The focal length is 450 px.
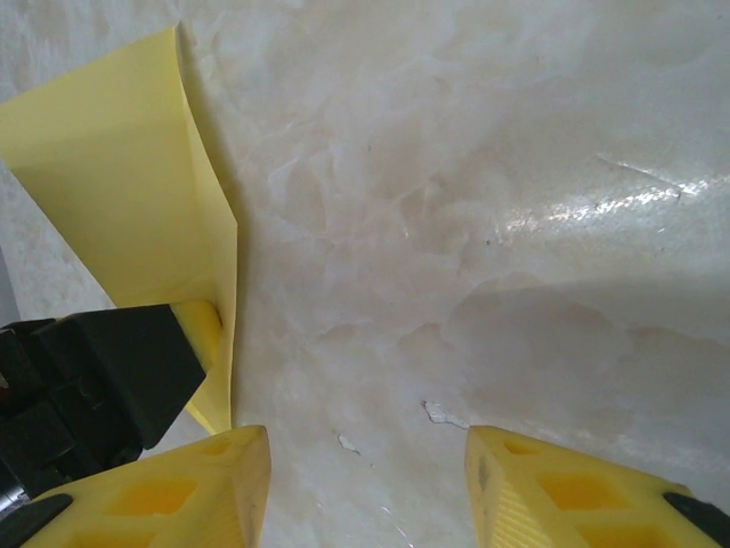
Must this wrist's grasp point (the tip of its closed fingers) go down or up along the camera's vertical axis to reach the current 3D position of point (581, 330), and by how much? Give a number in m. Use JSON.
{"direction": "up", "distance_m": 0.023}

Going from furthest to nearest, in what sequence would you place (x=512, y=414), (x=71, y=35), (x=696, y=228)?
1. (x=71, y=35)
2. (x=512, y=414)
3. (x=696, y=228)

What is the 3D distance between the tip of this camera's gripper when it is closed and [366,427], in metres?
0.079

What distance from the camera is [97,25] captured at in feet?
0.836

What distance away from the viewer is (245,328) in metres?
0.213

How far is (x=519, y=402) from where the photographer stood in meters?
0.124

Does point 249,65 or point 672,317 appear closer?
point 672,317

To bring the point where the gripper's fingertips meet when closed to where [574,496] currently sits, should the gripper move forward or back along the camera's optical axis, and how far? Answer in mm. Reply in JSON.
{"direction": "back", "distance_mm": 21}

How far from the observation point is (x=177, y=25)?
20.0 cm

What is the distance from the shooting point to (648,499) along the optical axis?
0.203 feet

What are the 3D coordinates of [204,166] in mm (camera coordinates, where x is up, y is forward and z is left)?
(52, 208, 75)

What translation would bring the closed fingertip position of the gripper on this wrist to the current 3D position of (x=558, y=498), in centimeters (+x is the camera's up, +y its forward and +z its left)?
(0.0, -2.2, -3.0)

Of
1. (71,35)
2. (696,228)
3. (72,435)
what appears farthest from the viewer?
(71,35)

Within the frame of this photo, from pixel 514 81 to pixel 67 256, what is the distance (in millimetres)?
412

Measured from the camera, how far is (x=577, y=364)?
111 millimetres

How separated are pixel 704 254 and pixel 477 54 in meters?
0.069

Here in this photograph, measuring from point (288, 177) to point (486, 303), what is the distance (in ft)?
0.295

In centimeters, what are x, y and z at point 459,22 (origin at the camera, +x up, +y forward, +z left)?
(6.6, 11.4, -2.4)

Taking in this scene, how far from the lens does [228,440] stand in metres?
0.083

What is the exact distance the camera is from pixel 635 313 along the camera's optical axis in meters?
0.100

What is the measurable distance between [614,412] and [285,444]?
150 mm

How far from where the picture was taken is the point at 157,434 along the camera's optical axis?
17.5 cm

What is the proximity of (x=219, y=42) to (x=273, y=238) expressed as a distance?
8.3 cm

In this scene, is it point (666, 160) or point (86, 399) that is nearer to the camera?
point (666, 160)

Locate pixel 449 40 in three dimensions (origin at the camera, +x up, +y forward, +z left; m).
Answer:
(0.062, 0.116, -0.022)

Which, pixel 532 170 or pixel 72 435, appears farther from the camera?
pixel 72 435

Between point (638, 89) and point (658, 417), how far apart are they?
72mm
